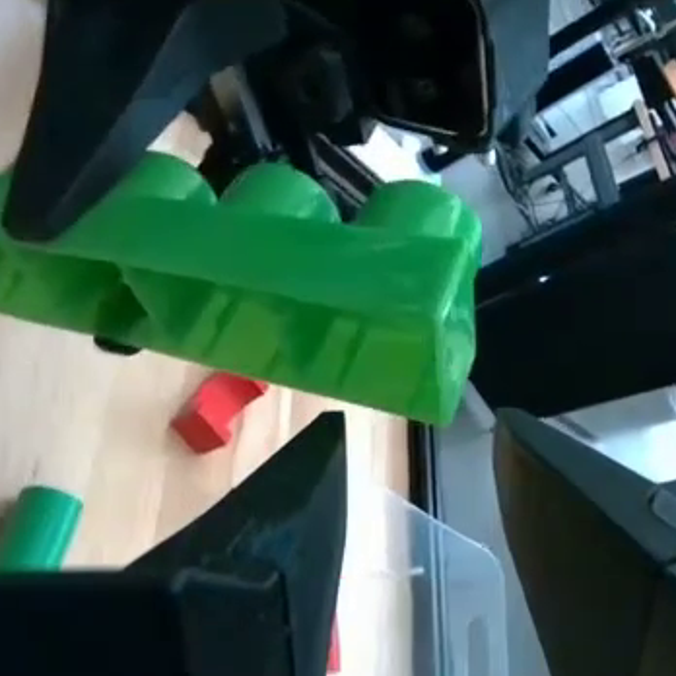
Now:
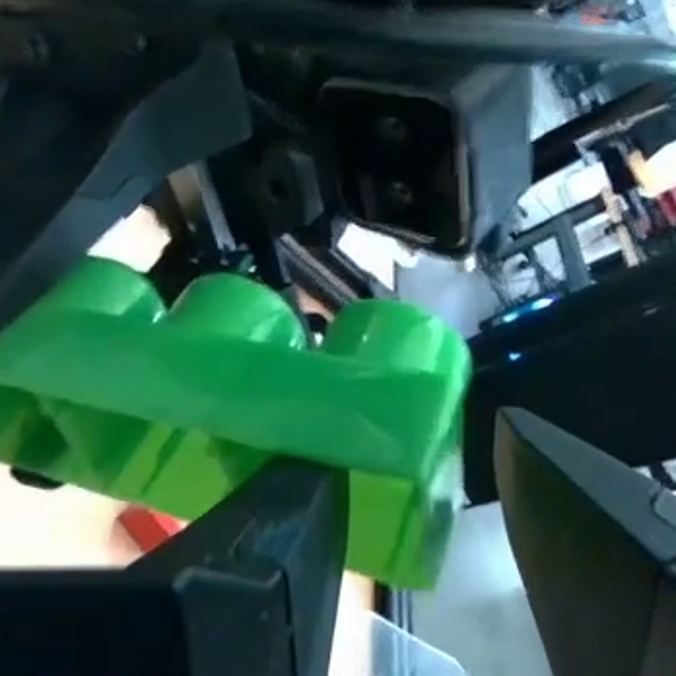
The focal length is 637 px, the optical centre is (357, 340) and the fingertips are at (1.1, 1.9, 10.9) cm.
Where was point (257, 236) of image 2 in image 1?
[292, 135]
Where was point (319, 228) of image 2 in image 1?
[349, 126]
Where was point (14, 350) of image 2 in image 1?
[97, 231]
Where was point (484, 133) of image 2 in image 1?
[503, 23]
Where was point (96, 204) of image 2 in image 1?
[155, 101]
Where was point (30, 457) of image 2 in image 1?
[109, 328]
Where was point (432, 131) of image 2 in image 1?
[455, 26]
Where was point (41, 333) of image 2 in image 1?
[118, 215]
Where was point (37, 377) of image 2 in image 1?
[118, 251]
